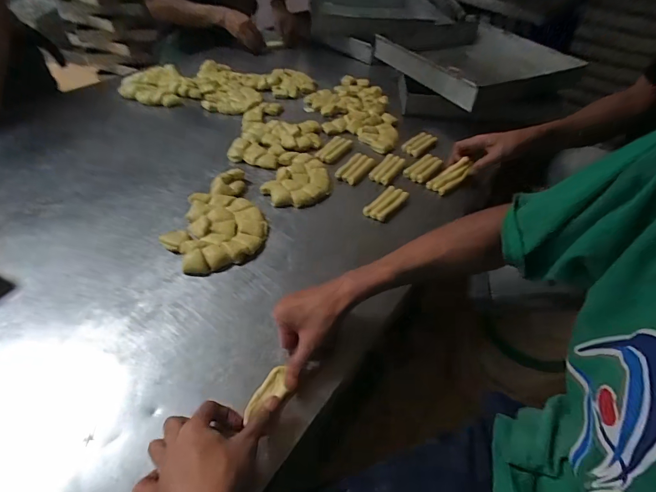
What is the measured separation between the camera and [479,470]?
0.38 metres

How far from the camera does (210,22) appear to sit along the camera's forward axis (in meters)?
1.17

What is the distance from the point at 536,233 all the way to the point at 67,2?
241.2 cm

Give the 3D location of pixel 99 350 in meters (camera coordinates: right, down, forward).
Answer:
(-0.278, 0.126, 0.441)

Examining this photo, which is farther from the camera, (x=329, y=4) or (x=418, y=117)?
(x=329, y=4)

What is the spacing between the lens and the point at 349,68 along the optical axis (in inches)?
48.15

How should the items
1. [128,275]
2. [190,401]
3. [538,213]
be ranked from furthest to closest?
1. [128,275]
2. [190,401]
3. [538,213]

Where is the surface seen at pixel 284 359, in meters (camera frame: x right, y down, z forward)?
(-0.055, 0.142, 0.455)

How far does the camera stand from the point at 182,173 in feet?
2.34

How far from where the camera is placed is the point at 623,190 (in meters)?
0.28

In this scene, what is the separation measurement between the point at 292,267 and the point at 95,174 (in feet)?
1.42

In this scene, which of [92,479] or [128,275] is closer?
[92,479]

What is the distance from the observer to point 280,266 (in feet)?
1.85

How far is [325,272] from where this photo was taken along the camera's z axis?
1.883 feet

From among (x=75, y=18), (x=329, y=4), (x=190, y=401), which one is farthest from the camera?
(x=75, y=18)

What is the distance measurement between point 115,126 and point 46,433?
65.1cm

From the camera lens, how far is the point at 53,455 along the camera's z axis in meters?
0.36

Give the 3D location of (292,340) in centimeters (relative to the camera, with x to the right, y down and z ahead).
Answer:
(-4.4, 11.5, 44.2)

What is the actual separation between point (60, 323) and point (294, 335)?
0.30 meters

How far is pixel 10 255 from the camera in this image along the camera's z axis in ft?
1.76

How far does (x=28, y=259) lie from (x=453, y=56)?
1.18 meters

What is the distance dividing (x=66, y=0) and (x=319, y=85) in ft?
5.46

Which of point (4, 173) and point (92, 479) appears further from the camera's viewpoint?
point (4, 173)
